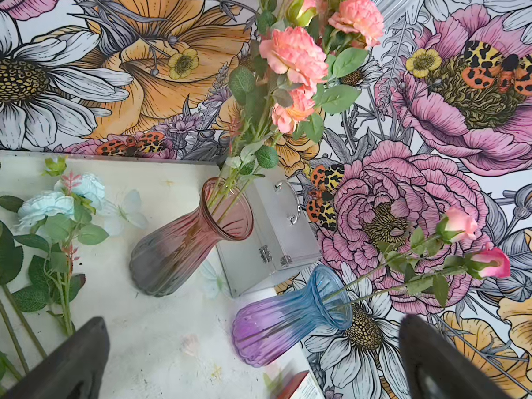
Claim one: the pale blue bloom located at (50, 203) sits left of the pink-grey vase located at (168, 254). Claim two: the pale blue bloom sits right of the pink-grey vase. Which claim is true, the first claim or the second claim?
The first claim

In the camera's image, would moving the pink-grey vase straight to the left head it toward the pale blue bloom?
Yes

